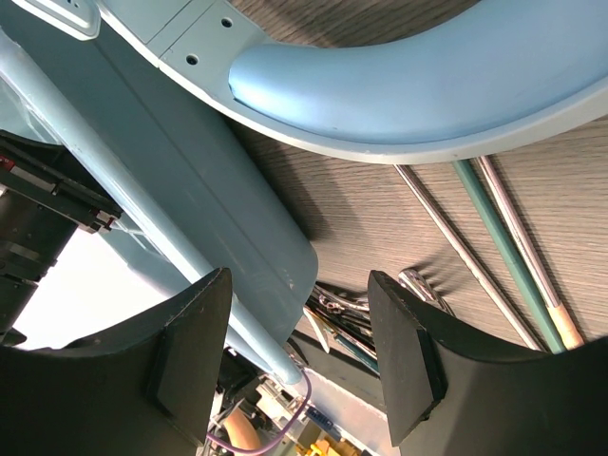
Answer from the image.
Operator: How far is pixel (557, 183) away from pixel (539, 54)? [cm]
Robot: 7 cm
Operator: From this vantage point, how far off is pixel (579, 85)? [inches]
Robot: 3 in
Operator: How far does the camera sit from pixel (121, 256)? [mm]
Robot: 587 mm
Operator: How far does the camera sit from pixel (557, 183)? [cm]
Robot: 13 cm
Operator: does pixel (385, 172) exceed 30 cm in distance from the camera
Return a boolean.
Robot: false
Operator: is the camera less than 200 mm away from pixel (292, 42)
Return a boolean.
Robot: true
